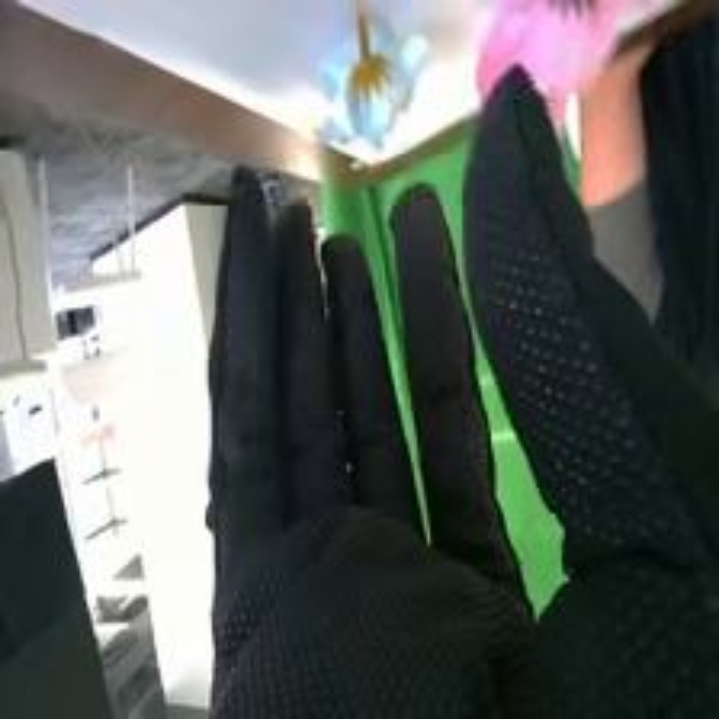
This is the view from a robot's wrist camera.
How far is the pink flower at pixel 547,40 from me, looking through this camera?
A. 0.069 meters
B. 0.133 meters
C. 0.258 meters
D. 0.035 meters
B. 0.133 meters
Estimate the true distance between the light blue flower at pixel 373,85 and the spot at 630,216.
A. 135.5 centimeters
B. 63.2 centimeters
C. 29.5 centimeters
B. 63.2 centimeters
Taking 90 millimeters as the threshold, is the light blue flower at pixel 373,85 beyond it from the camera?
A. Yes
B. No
A. Yes
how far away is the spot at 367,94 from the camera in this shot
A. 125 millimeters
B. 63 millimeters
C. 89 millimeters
A. 125 millimeters
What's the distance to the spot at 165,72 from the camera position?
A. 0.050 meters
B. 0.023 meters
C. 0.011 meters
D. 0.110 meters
D. 0.110 meters
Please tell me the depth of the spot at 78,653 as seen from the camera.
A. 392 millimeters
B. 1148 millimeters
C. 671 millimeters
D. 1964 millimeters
C. 671 millimeters
